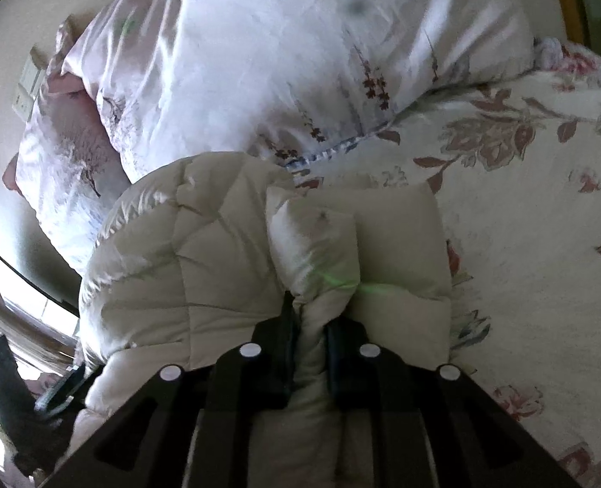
**Question:** How far into the scene is pixel (379, 340), counting from the camera? Round it.
**Answer:** 10 cm.

**Question:** Which is nearer in depth, pixel (380, 440) or pixel (221, 101)?
**Answer:** Pixel (380, 440).

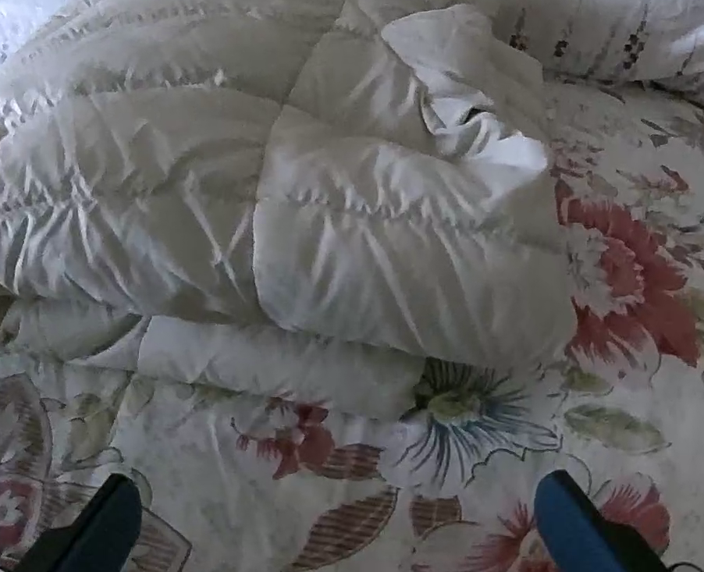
**Question:** How far into the scene is pixel (91, 140), counting from the camera? Round it.
**Answer:** 11 cm.

**Question:** Which is nearer in depth, pixel (426, 442) or pixel (648, 238)?
**Answer:** Pixel (426, 442).

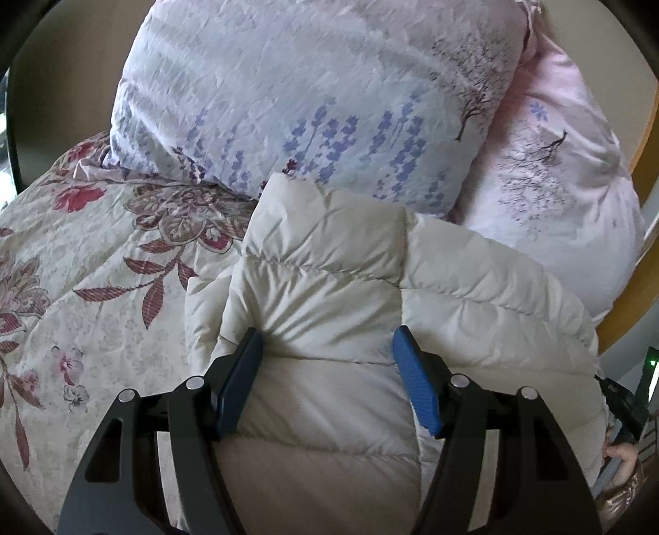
**Question:** How far into the scene is pixel (416, 133), counting from the camera? Round it.
**Answer:** 17 cm.

**Question:** Which is nearer in depth, pixel (145, 389) or pixel (227, 254)?
**Answer:** Pixel (145, 389).

